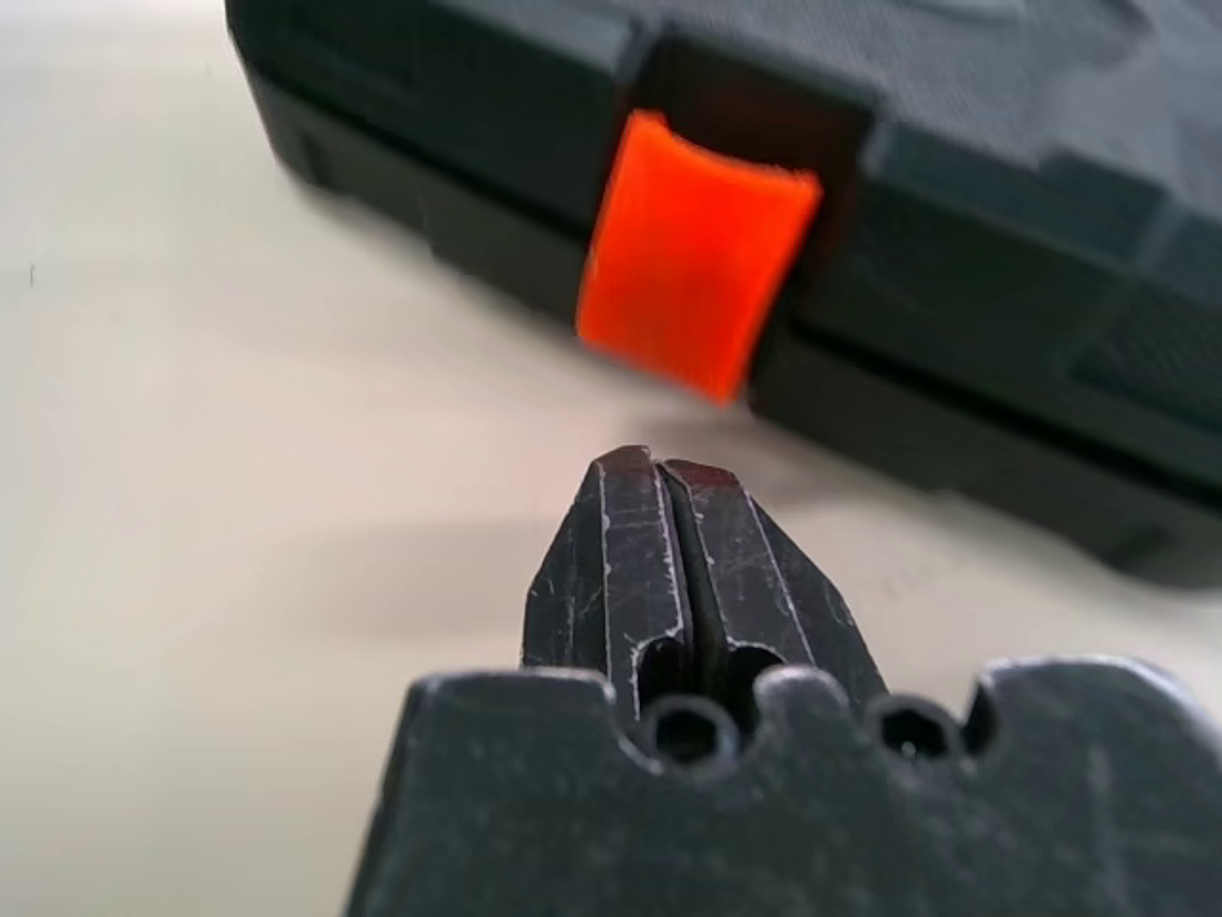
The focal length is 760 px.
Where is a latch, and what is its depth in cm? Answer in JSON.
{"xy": [695, 253], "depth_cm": 11.0}
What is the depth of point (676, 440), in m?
0.138
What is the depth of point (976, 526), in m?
0.136
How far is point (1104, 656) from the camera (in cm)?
12.3
